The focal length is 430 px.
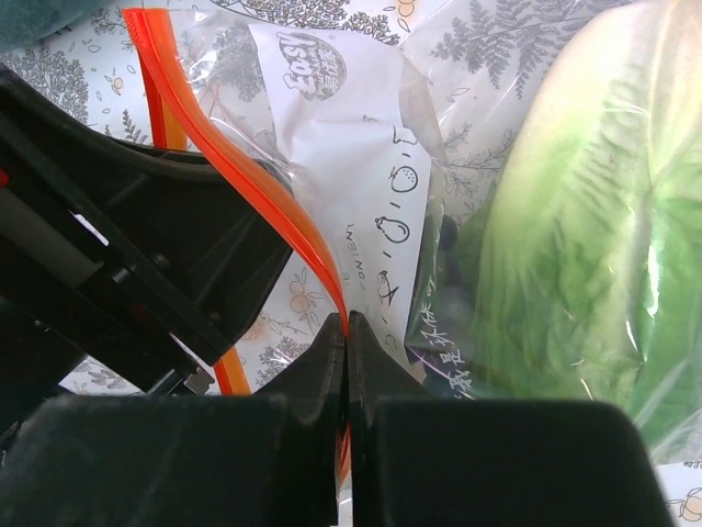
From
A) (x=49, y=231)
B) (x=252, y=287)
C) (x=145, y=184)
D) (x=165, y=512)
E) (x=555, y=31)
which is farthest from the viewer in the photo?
(x=555, y=31)

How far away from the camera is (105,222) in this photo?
0.345 ft

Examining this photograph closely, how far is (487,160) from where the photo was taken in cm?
22.6

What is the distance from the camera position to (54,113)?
0.094 m

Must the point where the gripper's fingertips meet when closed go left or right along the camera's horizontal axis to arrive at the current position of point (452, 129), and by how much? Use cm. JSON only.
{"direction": "right", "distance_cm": 5.5}

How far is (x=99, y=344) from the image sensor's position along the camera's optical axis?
0.112 m

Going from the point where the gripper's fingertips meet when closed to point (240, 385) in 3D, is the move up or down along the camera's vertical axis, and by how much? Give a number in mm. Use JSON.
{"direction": "down", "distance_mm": 35}

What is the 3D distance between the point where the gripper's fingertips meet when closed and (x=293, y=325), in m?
0.130

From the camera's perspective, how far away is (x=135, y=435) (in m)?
0.033

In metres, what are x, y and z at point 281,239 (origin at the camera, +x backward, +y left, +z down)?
(-0.165, 0.027, -0.011)

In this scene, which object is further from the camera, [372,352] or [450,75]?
[450,75]

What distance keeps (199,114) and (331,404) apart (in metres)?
0.099

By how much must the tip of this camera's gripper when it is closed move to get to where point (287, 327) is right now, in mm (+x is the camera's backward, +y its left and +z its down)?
(-126, 39, 19)

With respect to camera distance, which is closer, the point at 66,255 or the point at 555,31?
the point at 66,255

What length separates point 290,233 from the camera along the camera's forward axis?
12.1 centimetres

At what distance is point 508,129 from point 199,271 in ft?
0.558

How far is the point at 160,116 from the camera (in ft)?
0.485

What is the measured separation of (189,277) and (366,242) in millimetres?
58

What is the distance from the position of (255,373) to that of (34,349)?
0.608ft

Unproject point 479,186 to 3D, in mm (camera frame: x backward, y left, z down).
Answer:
(-228, -68, -44)

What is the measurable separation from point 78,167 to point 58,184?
0.011 m

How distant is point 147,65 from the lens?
134 mm

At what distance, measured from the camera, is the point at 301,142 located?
0.134m

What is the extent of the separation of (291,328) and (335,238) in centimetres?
15.1

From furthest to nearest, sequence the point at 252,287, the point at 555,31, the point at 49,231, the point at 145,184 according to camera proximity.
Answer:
the point at 555,31 > the point at 252,287 > the point at 145,184 > the point at 49,231

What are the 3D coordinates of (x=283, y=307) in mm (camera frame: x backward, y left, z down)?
(-274, 43, 25)

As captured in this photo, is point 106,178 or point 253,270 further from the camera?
point 253,270
